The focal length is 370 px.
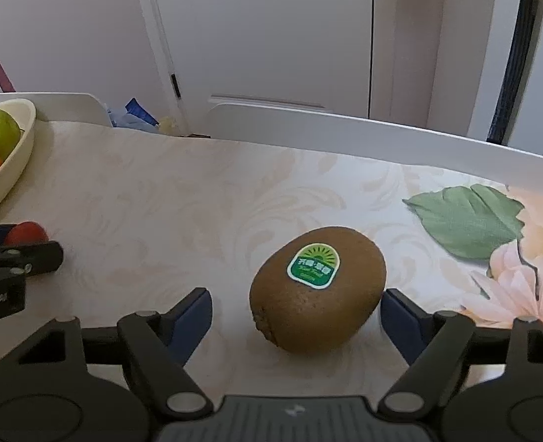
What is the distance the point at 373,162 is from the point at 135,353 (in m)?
0.181

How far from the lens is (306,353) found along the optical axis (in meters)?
0.143

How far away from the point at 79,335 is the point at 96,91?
4.056ft

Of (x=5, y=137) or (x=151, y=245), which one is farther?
(x=5, y=137)

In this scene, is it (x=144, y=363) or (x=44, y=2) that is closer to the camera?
(x=144, y=363)

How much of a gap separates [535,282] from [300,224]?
13.5 cm

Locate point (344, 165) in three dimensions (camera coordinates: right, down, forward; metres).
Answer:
(0.044, -0.034, 0.221)

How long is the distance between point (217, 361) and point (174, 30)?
1315mm

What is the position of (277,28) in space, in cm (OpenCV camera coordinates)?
(1.3, -60.4, 105.2)

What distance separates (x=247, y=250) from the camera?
0.649 feet

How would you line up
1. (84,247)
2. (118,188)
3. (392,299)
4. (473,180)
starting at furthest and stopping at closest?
(118,188) > (84,247) > (473,180) > (392,299)

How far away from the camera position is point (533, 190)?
0.178 m

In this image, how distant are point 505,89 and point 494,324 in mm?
175

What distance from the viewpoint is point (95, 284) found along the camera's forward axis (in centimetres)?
19.3

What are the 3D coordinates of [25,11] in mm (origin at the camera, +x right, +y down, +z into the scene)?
(-691, -561, 725)

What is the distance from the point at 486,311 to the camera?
154 mm

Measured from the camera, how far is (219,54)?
47.66 inches

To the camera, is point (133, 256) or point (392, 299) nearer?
point (392, 299)

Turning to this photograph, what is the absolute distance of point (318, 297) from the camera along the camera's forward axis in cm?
13.6

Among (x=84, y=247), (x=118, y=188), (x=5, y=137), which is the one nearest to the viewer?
(x=84, y=247)

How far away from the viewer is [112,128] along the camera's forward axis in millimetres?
289

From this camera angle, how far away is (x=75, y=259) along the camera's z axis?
0.207 m

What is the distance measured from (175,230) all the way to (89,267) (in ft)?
0.193
